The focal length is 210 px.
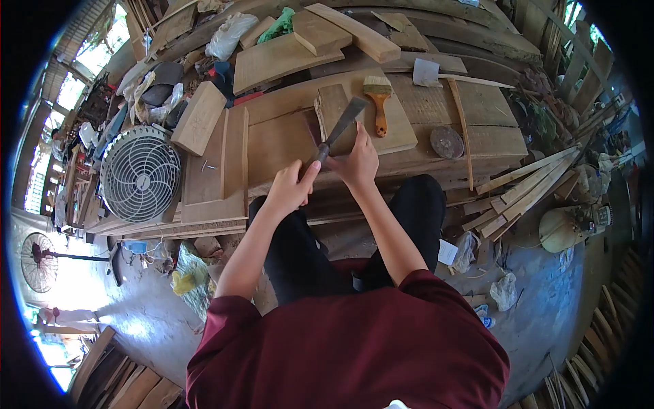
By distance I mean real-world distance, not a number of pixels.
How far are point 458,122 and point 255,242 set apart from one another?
599 millimetres

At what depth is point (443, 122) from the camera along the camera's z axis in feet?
1.571

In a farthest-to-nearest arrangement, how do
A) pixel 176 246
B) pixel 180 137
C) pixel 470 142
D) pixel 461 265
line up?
pixel 176 246 > pixel 461 265 > pixel 470 142 > pixel 180 137

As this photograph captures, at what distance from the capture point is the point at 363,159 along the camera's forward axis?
0.395 meters

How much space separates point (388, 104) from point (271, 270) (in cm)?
53.8

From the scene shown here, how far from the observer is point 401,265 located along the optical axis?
15.24 inches

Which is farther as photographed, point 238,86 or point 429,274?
point 238,86

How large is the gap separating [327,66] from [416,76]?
0.275 m

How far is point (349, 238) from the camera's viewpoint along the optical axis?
111.0 cm

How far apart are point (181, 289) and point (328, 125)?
135.4 centimetres

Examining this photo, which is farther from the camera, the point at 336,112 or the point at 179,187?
the point at 179,187

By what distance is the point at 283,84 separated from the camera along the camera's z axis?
550mm

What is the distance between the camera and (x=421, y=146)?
0.476 meters

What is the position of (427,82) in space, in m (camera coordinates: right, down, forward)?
(0.300, -0.401, 0.512)

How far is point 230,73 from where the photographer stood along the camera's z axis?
519 millimetres

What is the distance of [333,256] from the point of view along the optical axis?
108.4 cm

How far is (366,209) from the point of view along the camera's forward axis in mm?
413

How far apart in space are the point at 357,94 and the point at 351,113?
0.157m

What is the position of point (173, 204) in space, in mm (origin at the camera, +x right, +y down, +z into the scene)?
(-492, -21, 519)

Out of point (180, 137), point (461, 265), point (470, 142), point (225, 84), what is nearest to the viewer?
point (180, 137)

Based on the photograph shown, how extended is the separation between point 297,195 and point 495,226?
798 mm

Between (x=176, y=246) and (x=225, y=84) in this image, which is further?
(x=176, y=246)

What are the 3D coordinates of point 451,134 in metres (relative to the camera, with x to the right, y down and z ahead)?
(0.316, -0.203, 0.458)
